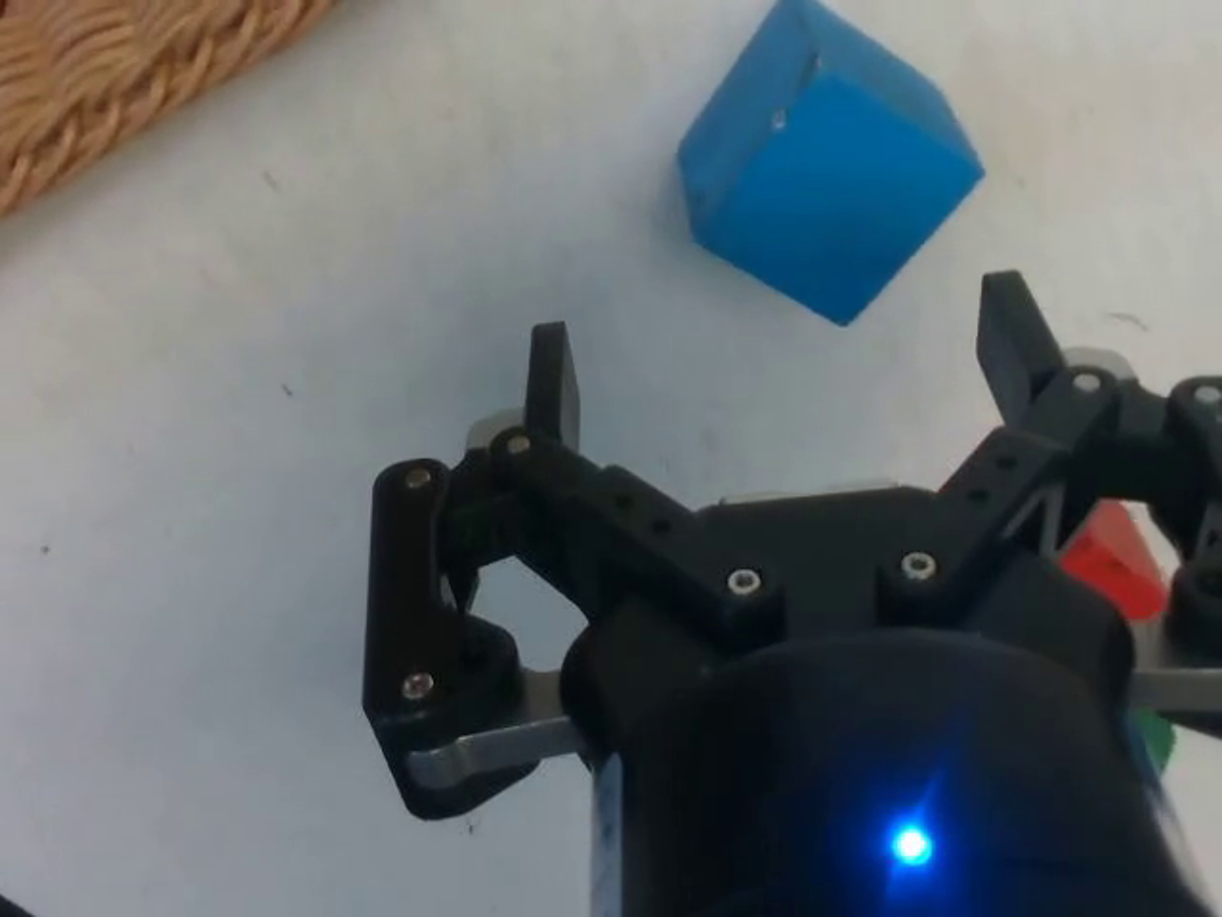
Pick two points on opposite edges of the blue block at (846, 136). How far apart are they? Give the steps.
Actual size ≈ 6.3 cm
Edges: (753, 274), (899, 59)
Size in the image = √((899 - 753)² + (274 - 59)²) = 260 px
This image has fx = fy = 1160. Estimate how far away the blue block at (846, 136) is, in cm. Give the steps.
Distance from the camera = focal length · actual size / size in the image = 1160 · 6.3 / 260 = 28.1 cm
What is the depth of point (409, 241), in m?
0.33
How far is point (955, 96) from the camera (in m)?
0.30
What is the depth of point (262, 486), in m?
0.38
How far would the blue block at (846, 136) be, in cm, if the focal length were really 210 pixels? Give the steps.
Distance from the camera = focal length · actual size / size in the image = 210 · 6.3 / 260 = 5.1 cm
